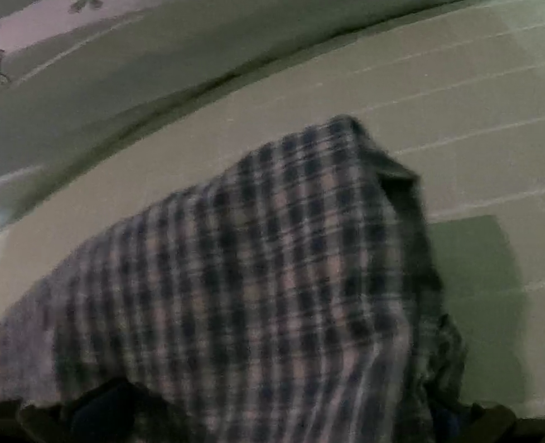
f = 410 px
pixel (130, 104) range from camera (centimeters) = 33.9
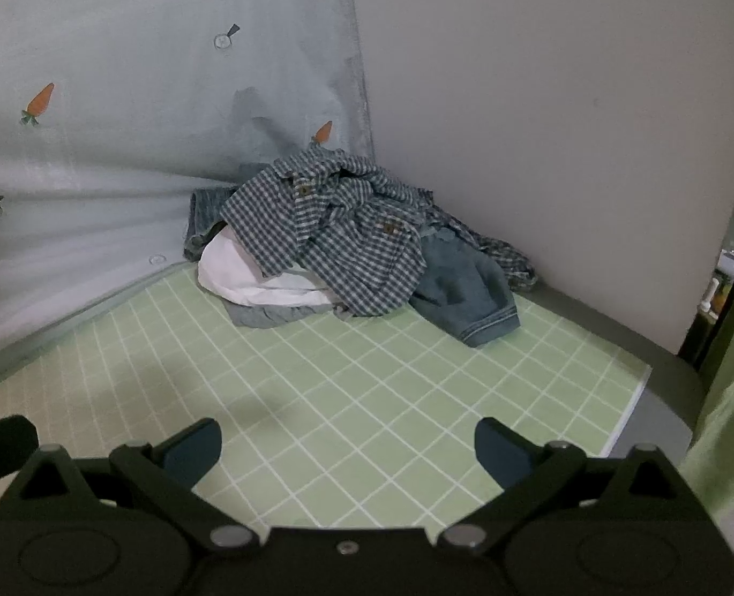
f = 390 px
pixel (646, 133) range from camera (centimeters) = 39.3
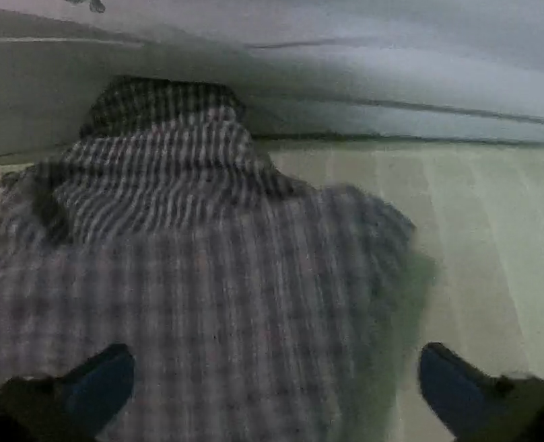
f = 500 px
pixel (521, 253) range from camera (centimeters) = 27.6
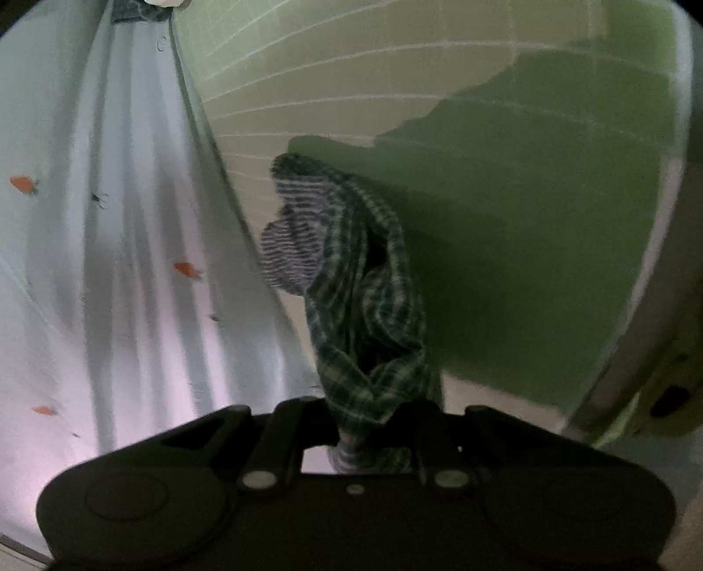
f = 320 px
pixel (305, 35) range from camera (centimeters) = 20.5
